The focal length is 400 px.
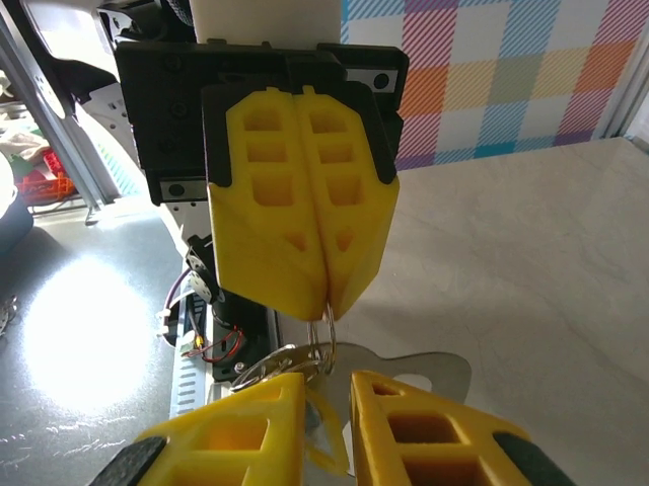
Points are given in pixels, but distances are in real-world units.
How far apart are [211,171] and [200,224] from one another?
33.6 cm

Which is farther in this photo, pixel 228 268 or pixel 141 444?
pixel 228 268

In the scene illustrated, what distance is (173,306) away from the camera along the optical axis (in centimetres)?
55.2

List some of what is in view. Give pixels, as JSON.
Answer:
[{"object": "ring", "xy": [327, 326]}]

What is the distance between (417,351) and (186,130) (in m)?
0.416

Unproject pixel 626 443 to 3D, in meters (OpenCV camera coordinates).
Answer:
(0.305, 0.199, 0.394)

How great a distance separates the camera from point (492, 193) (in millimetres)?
677

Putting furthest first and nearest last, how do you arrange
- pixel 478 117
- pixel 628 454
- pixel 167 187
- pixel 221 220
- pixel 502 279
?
1. pixel 478 117
2. pixel 502 279
3. pixel 628 454
4. pixel 167 187
5. pixel 221 220

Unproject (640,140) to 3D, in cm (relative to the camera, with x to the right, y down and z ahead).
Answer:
(63.0, -20.5, 77.6)

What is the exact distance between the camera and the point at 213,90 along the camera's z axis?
4.44 inches

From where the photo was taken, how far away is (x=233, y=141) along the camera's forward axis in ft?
0.340

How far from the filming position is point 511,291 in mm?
533

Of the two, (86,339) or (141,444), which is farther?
(86,339)

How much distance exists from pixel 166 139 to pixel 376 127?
0.072 meters

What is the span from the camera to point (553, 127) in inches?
31.79

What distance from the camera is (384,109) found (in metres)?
0.159

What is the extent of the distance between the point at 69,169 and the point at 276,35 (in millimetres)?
660

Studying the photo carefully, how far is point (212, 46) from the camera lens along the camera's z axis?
0.127m
